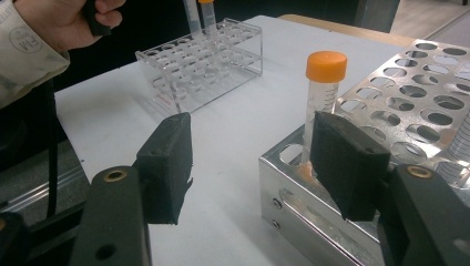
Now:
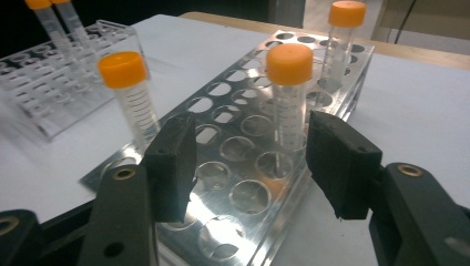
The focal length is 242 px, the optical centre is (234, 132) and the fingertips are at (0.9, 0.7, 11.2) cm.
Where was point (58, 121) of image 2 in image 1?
[189, 104]
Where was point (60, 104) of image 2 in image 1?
[193, 90]
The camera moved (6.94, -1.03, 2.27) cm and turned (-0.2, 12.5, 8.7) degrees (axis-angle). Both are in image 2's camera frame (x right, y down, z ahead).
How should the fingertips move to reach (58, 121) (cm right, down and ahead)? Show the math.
In image 1: (189, 104)
Lens distortion: small
With the camera's turn undone = (189, 104) rotated by (0.2, -12.5, -8.7) degrees = (127, 113)
Disparity in x = 127 - 58 = 69 px
Pixels from centre = 127 - 234 = -107 px
Depth = (focal length * move right - pixels from centre * move ahead) / disparity = (242 * 6.94 - (-107) * 2.27) / 69 = (1679.48 - (-242.89)) / 69 = 1922.37 / 69 = 27.9 cm
Right of the camera: about -20.6 cm
Down from the camera: about -1.3 cm
Offset = (right, down, depth) - fingertips = (-20.6, -1.3, 27.9) - (0.9, 0.7, 11.2) = (-21.5, -2.0, 16.7) cm
If I closed now, would that point be between the fingertips? no
